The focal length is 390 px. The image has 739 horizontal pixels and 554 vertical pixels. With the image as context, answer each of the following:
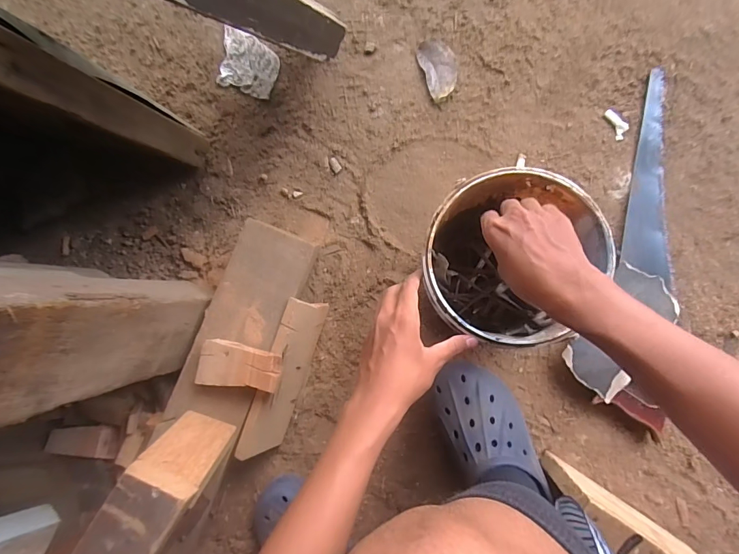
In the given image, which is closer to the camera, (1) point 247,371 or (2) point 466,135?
(1) point 247,371

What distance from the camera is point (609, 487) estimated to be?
1.767 feet

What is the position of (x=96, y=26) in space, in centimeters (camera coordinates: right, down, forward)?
(-46.4, -42.6, 66.2)

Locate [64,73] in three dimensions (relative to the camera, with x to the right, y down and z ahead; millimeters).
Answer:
(-302, -202, 386)

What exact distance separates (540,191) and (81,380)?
51.4cm

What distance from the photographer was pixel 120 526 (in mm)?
361

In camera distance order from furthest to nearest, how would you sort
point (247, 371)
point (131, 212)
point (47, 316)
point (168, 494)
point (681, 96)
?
point (131, 212) > point (681, 96) > point (247, 371) > point (168, 494) > point (47, 316)

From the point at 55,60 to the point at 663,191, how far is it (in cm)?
74.0

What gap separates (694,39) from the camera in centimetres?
55.3

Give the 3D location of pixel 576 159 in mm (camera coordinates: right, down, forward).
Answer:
(298, -170, 563)

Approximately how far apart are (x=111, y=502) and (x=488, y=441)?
40.2 centimetres

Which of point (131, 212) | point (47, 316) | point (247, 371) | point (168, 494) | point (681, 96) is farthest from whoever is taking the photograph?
point (131, 212)

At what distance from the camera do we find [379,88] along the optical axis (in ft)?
2.00

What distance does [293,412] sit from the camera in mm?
593

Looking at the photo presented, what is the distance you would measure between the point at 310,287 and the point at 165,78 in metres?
0.43

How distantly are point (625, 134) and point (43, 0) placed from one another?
3.202 feet

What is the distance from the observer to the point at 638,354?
0.909 ft

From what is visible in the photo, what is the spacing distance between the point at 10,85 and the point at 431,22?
534mm

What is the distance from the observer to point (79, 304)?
337mm

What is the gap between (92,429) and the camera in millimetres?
594

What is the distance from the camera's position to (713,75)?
0.55 meters

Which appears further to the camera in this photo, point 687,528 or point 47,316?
point 687,528

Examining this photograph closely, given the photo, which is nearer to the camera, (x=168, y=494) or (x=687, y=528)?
(x=168, y=494)
